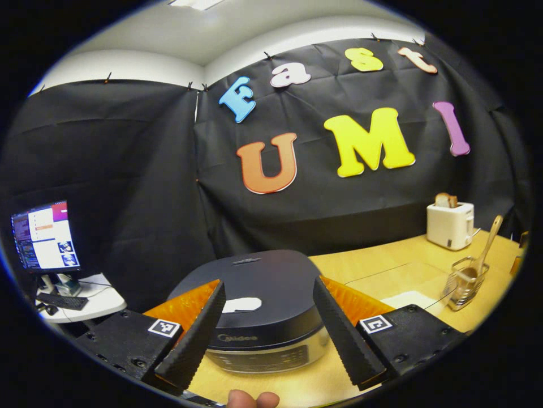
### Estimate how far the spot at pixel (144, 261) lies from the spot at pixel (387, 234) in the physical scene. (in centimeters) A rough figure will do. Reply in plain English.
The segment joining the spot at pixel (387, 234) and the spot at pixel (144, 261) has a length of 110 centimetres.

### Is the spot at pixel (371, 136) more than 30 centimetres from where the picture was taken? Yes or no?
Yes.

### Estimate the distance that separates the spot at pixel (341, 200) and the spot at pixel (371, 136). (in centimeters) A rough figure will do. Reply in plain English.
Measured point to point, the spot at pixel (341, 200) and the spot at pixel (371, 136) are 32 centimetres apart.

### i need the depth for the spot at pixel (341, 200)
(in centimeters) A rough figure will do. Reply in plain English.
Along the camera's viewing axis, the spot at pixel (341, 200) is 67 centimetres out.

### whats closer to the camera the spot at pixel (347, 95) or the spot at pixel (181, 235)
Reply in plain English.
From the camera's viewpoint, the closer of the spot at pixel (347, 95) and the spot at pixel (181, 235) is the spot at pixel (347, 95).

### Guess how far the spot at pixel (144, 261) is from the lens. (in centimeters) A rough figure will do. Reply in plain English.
The camera's distance to the spot at pixel (144, 261) comes out to 66 centimetres.

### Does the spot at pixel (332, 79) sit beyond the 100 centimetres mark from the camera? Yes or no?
No.

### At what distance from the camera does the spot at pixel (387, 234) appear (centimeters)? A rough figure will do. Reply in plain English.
The camera is separated from the spot at pixel (387, 234) by 62 centimetres.

